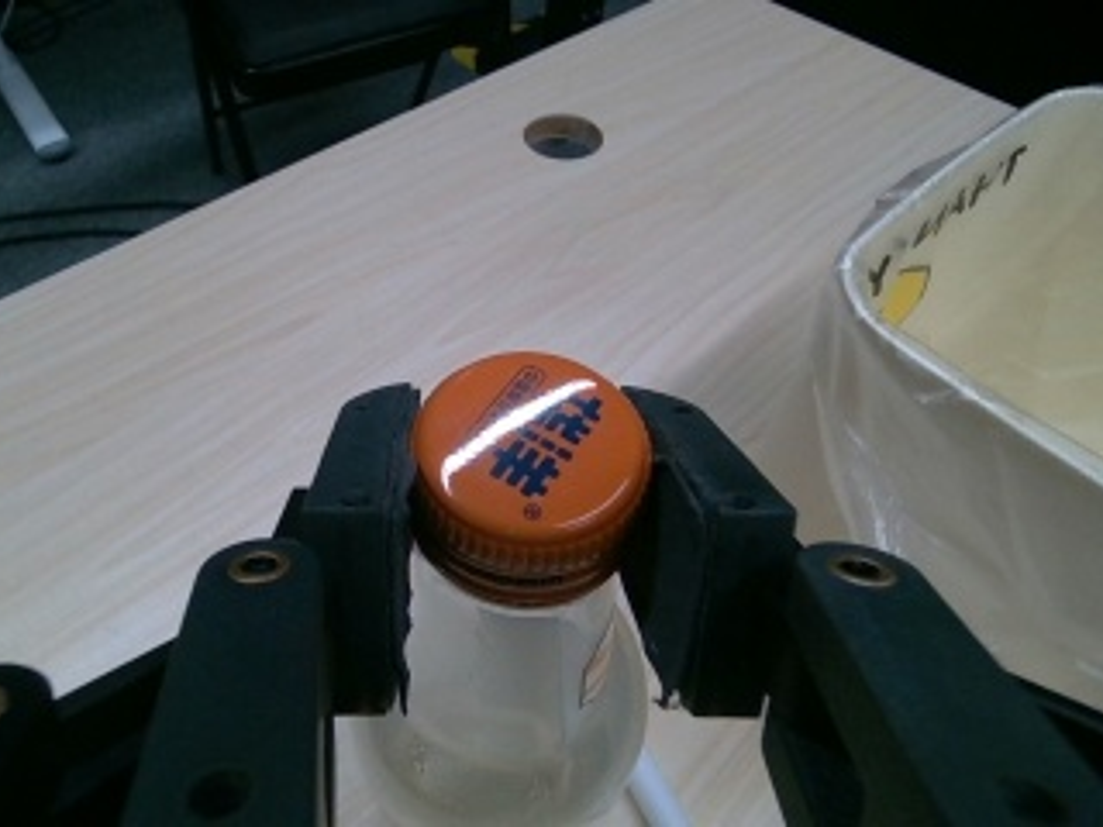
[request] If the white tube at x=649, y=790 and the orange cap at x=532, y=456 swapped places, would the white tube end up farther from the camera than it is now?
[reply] no
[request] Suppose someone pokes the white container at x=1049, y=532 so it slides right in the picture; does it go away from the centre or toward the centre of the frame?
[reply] away from the centre
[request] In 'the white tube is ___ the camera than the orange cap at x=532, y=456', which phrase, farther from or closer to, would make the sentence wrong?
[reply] closer to
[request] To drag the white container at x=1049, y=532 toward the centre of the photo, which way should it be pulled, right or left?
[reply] left
